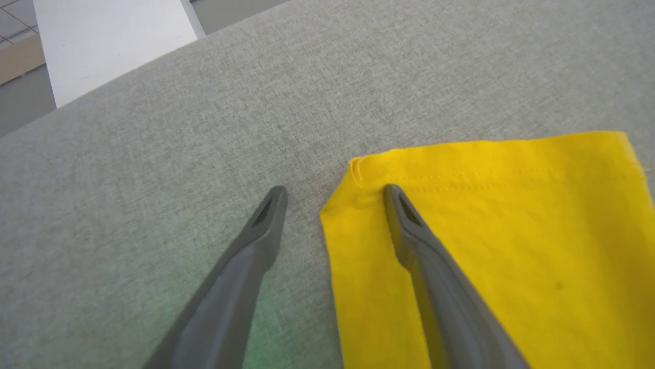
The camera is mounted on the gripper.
Give me the range from the camera to the surface at 312,45. Use millimeters. Digits only.

138

closest to cam between the surface at 339,65 and the surface at 441,271?

surface at 441,271

how far away is the surface at 441,271 from the surface at 312,45
Use millimeters. Digits only.

127

